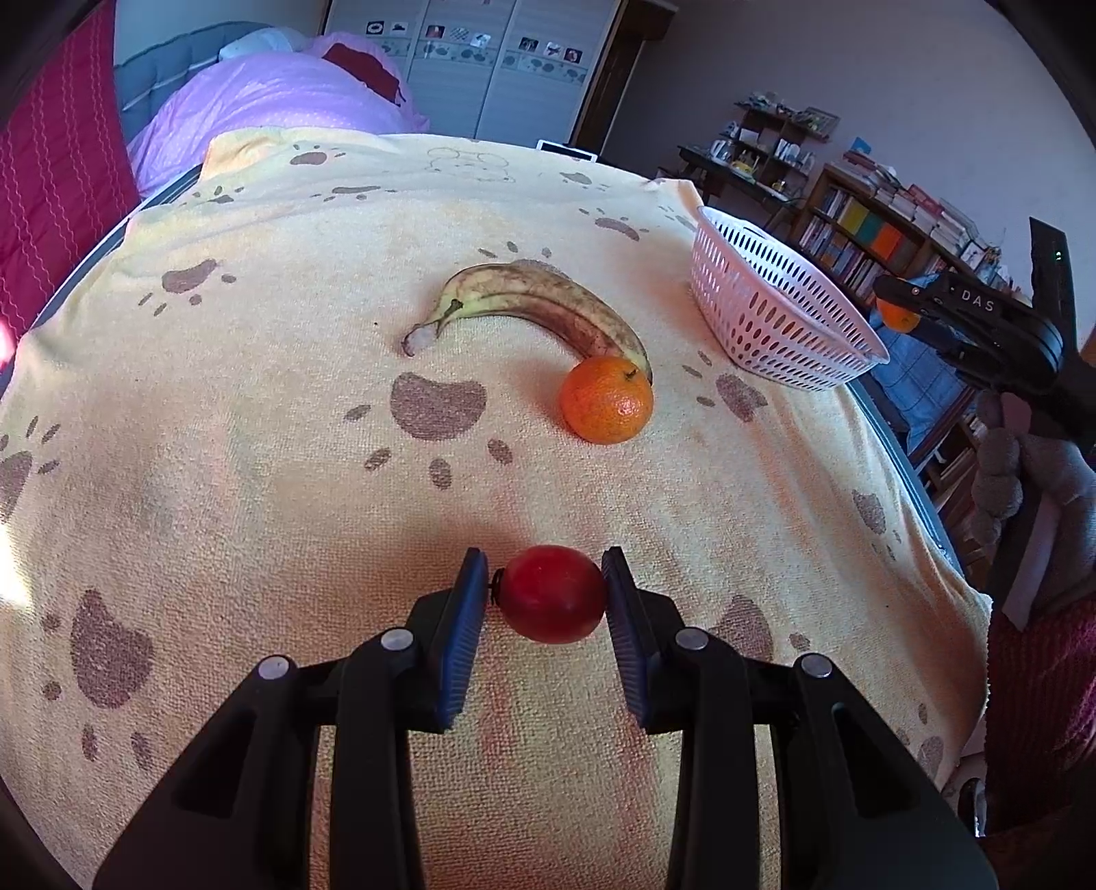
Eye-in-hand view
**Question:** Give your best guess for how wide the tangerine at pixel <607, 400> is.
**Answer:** ~0.040 metres.

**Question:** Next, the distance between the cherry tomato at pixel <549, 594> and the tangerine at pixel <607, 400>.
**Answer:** ~0.087 metres.

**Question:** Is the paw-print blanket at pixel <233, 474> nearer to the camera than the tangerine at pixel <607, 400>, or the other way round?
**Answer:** The paw-print blanket.

